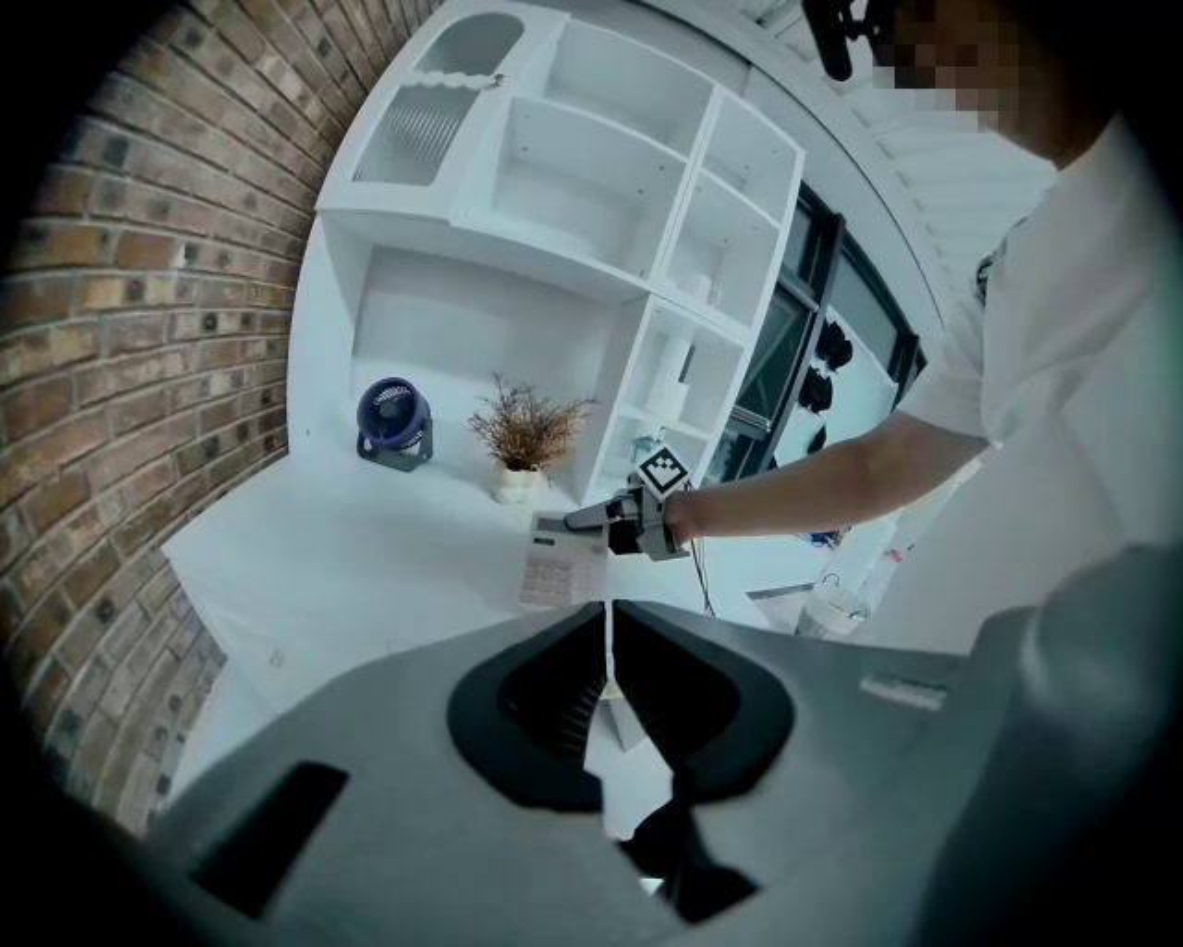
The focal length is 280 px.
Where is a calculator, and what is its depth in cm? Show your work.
Pixel: (564, 563)
Edges: (528, 559), (605, 564)
Size in the image = sqrt((605 - 528)^2 + (564 - 559)^2) = 77 px
Real size: about 10.9 cm
Distance = focal length * real size / size in the image = 280 * 10.9 / 77 = 39.6 cm
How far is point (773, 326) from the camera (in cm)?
135.9
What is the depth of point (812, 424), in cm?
166.8
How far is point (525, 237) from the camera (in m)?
0.411
